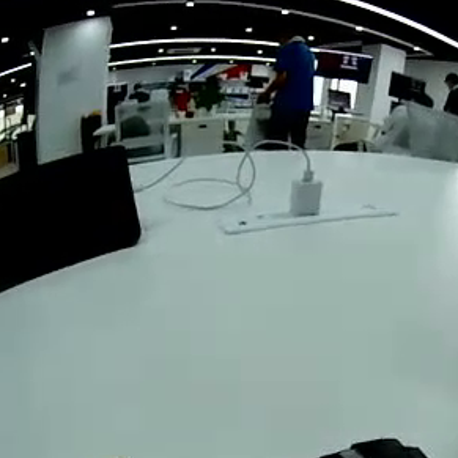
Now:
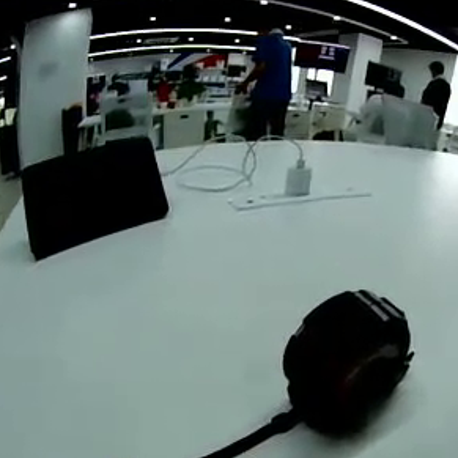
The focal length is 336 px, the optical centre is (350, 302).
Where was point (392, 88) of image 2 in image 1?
[420, 98]
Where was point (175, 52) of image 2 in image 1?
[198, 63]
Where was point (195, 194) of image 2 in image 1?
[184, 213]
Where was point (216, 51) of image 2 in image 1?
[239, 62]
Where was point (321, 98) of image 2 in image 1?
[344, 109]
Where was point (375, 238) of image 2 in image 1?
[395, 272]
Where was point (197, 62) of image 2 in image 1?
[220, 73]
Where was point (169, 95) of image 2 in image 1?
[187, 104]
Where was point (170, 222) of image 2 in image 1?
[144, 249]
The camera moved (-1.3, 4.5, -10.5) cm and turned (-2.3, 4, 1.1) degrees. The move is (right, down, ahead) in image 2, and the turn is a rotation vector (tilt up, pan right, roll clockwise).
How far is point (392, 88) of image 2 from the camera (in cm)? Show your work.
Match in image 1: (420, 98)
Lens distortion: too large to triangulate
Estimated depth: about 401.4 cm
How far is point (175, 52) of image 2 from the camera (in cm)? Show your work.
Match in image 1: (198, 63)
Lens distortion: too large to triangulate
Estimated depth: about 454.5 cm
